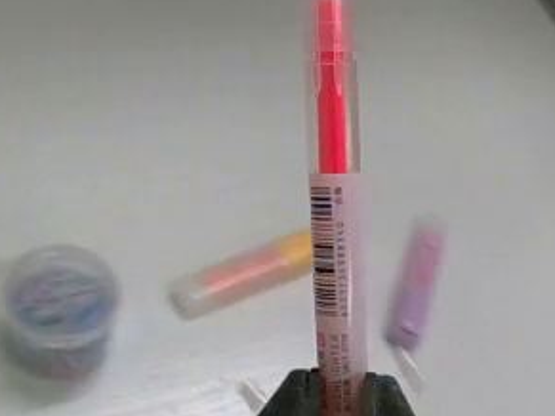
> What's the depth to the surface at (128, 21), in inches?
Maybe 24.1 inches.
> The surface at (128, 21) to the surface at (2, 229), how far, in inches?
About 8.3 inches.
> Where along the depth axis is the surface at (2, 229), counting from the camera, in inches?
Somewhere near 18.9 inches.
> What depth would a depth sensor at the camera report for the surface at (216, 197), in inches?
I'd estimate 21.2 inches.
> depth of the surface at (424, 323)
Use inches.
Somewhere near 20.6 inches.
